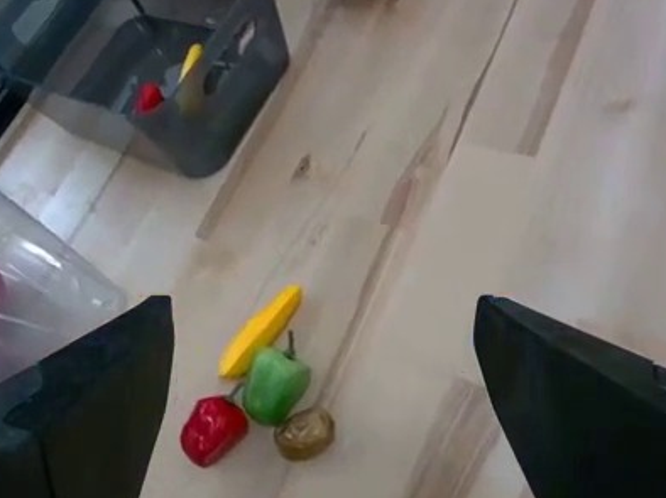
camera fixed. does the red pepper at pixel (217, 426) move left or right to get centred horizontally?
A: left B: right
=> B
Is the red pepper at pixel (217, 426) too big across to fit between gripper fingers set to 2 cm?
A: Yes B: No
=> A
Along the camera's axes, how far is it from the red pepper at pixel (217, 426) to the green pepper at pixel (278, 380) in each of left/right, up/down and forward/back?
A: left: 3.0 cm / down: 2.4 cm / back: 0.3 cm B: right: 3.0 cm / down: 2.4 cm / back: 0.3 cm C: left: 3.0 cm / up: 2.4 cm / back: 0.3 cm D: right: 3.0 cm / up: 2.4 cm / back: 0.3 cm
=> D
